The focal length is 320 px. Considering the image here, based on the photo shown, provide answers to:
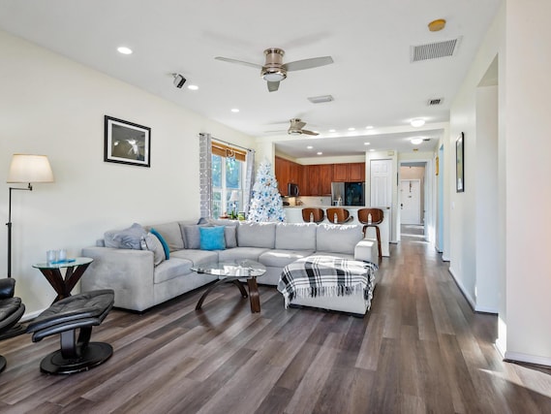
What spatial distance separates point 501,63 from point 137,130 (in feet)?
13.7

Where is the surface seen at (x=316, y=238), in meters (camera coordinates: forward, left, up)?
(4.83, -0.61, -0.48)

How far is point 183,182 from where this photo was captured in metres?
5.40

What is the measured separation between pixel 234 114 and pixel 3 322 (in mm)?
4524

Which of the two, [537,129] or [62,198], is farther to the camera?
[62,198]

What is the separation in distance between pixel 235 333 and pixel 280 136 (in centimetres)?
547

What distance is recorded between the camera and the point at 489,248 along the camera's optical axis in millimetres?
3369

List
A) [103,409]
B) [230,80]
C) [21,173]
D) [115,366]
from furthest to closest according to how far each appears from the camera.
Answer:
[230,80] → [21,173] → [115,366] → [103,409]

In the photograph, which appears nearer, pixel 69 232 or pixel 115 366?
pixel 115 366

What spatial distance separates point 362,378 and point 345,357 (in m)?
0.30

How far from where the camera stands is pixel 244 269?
349 cm

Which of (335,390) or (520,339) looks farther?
(520,339)

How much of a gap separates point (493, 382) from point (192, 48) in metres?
3.76

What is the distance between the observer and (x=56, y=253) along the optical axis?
10.0 feet

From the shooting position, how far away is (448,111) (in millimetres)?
5466

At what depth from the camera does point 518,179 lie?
238 cm

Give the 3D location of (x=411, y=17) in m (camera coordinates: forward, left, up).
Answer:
(2.72, -1.14, 1.60)

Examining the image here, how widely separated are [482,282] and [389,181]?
231 inches

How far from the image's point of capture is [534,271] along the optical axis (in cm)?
235

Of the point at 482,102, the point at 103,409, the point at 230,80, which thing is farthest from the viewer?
the point at 230,80

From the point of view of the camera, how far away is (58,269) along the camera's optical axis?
293 cm

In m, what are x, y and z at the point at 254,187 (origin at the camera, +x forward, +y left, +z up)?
(7.11, 0.48, 0.43)

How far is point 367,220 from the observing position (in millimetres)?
6624
